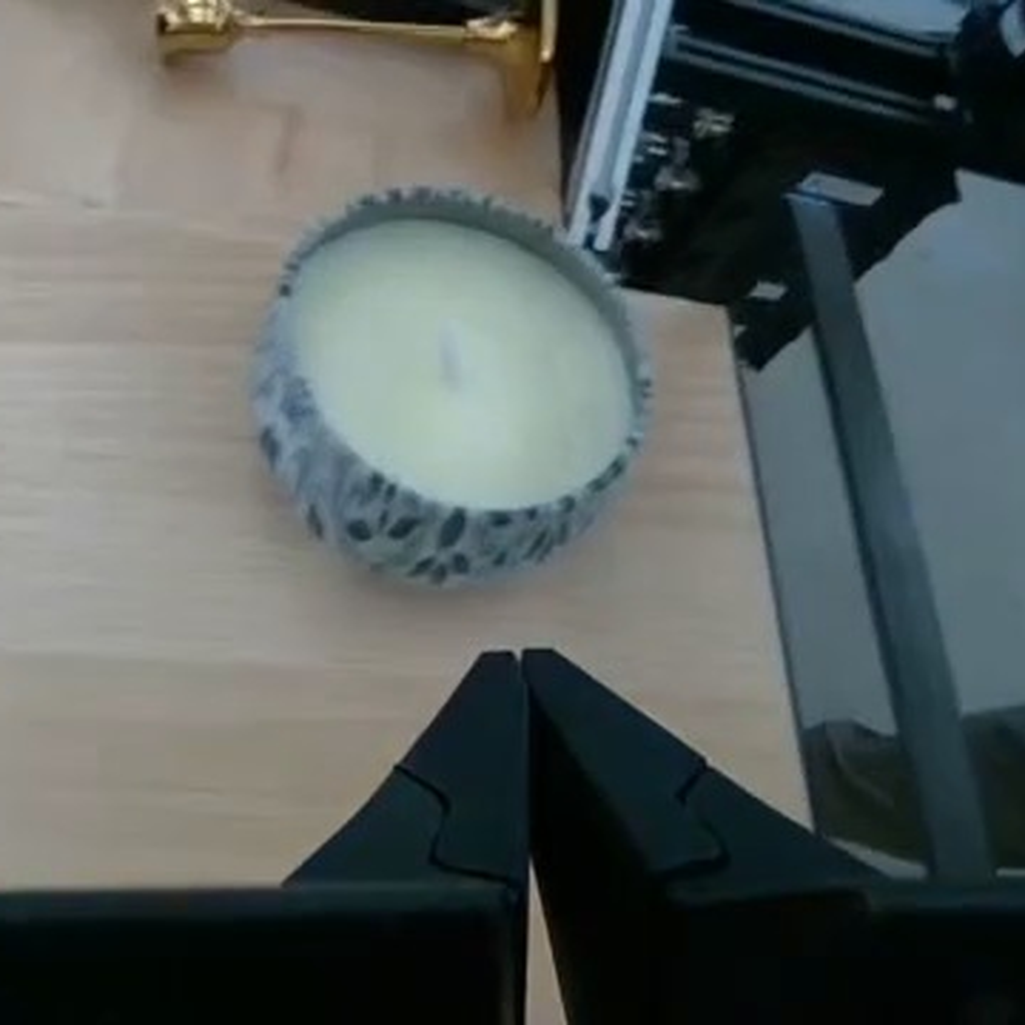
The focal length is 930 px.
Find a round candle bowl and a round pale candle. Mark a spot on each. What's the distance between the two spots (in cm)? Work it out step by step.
Round candle bowl: pixel (425, 539), depth ~ 13.6 cm
Round pale candle: pixel (451, 380), depth ~ 14.2 cm
Gap in the image plane ~ 2.5 cm
Depth gap = 14.2 - 13.6 = 0.6 cm
Straight-line distance = sqrt(gap in the image plane**2 + depth gap**2) = sqrt(2.5**2 + 0.6**2) = 2.6 cm
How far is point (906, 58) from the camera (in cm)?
49.2
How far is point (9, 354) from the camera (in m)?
0.16
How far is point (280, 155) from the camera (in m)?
0.39
